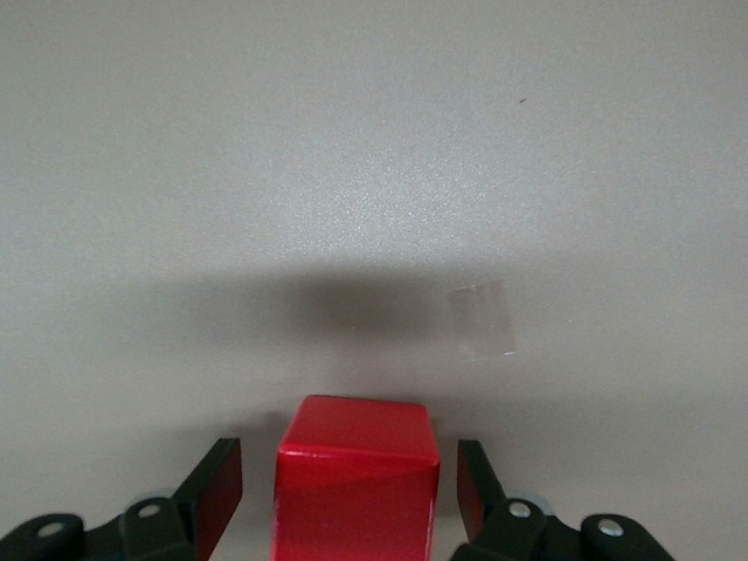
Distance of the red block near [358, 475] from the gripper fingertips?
29 mm.
